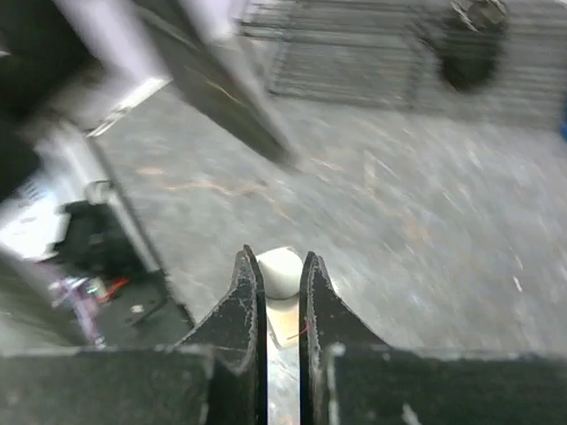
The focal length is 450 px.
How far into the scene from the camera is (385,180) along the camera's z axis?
609 mm

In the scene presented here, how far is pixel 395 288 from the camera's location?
0.554 meters

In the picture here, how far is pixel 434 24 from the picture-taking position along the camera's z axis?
0.642m

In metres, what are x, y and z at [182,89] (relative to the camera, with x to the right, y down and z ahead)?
(-0.038, -0.047, 0.168)

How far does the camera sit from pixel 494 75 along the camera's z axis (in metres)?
0.597

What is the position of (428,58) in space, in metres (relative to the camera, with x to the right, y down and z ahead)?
(0.220, -0.232, 0.658)

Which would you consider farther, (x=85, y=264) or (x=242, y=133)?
(x=85, y=264)

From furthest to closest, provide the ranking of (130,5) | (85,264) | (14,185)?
(85,264), (14,185), (130,5)

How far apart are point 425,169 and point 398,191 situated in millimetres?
48

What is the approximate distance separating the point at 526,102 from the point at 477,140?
0.284 ft

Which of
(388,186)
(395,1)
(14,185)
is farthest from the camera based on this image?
(395,1)

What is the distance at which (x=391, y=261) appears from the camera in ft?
1.860

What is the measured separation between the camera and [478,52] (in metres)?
0.547

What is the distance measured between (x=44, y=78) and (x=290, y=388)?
18.43 inches

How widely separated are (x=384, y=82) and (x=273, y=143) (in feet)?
1.834

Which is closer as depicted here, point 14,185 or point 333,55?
point 14,185

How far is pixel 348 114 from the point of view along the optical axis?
661mm

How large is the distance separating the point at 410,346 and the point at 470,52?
371mm

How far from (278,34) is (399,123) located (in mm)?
271

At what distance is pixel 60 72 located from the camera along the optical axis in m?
0.170

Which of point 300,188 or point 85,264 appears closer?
point 85,264

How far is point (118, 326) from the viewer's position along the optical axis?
618mm

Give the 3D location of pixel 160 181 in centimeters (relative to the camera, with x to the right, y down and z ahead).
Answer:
(-19.2, -4.9, 70.0)
